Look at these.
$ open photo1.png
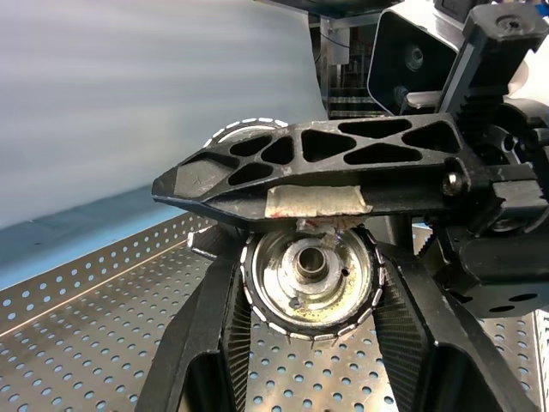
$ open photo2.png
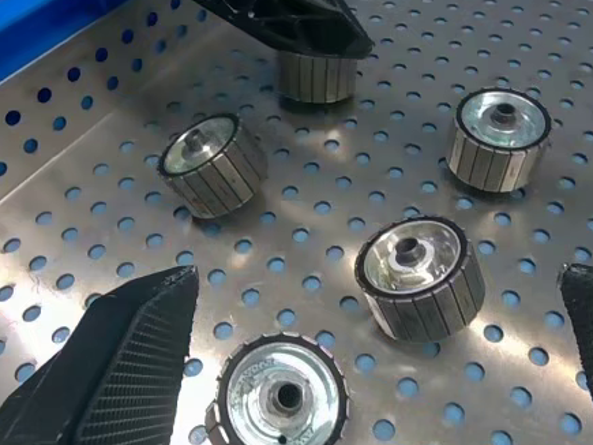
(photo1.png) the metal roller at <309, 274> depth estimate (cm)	8.3
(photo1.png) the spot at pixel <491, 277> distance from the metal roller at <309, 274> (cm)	4.5
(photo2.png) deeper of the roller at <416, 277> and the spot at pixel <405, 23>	spot at pixel <405, 23>
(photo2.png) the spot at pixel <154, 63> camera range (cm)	27.7
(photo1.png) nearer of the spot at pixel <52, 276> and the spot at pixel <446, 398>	spot at pixel <446, 398>
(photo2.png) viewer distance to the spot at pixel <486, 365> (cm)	17.8
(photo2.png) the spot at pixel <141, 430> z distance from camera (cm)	7.4
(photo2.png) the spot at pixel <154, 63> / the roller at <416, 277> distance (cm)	18.3
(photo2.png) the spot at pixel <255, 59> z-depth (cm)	28.6
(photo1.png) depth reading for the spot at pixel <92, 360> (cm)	30.2
